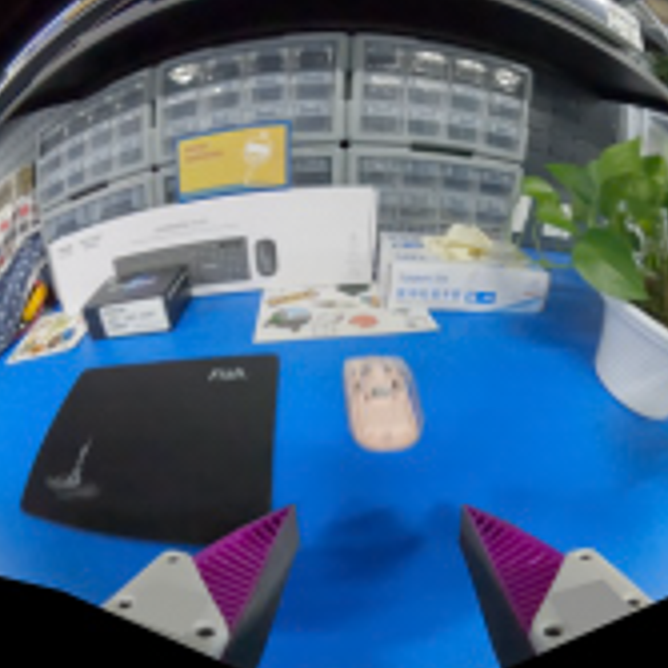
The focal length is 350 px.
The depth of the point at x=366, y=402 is 27.1 cm.
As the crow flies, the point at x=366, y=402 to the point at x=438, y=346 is 13.8 cm.
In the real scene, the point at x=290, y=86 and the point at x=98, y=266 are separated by 38.5 cm, point to point.
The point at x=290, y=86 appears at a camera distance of 39.6 cm.
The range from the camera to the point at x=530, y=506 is 19.5 cm.
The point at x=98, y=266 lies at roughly 44.7 cm from the camera.
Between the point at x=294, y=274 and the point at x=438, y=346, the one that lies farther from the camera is the point at x=294, y=274.
